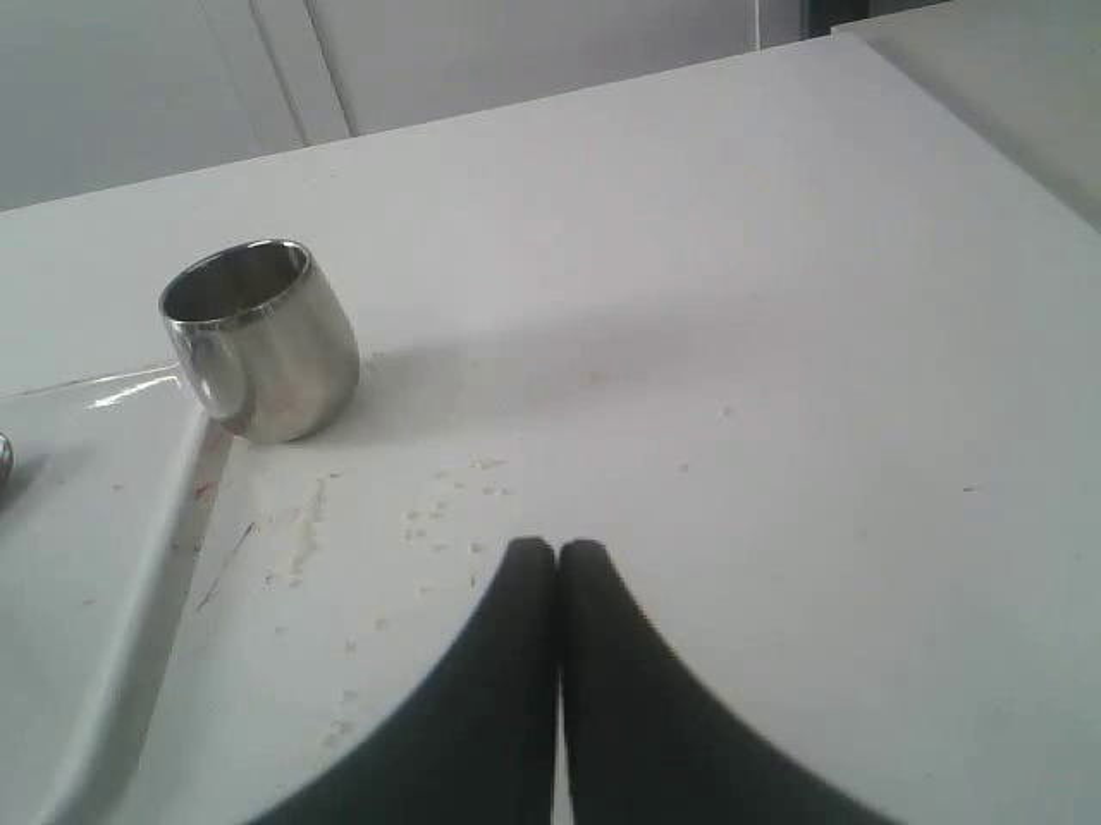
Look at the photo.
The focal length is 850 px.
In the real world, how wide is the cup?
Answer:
3.0 in
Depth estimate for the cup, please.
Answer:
14.7 in
